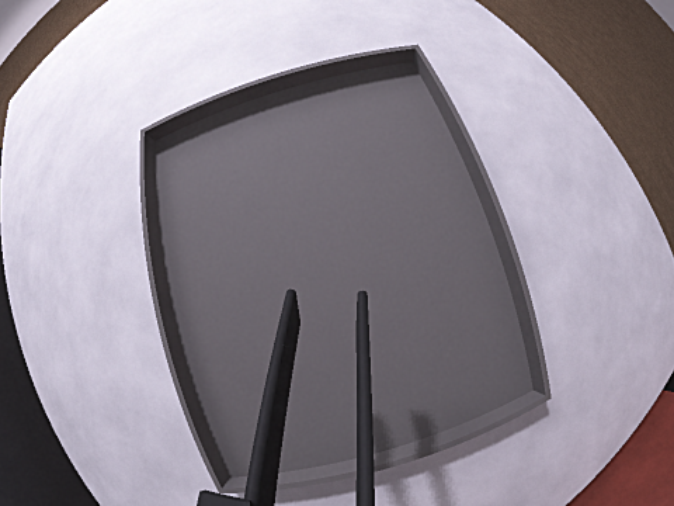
- the spot at x=587, y=44 z-depth: 95.4 centimetres
- the tray @ x=330, y=229 z-depth: 21.0 centimetres
- the spot at x=79, y=245 camera range: 22.6 centimetres
- distance from the tray @ x=330, y=229 to the spot at x=157, y=245: 13.9 centimetres
- Euclidean distance the spot at x=346, y=368 to the spot at x=490, y=416: 11.3 centimetres
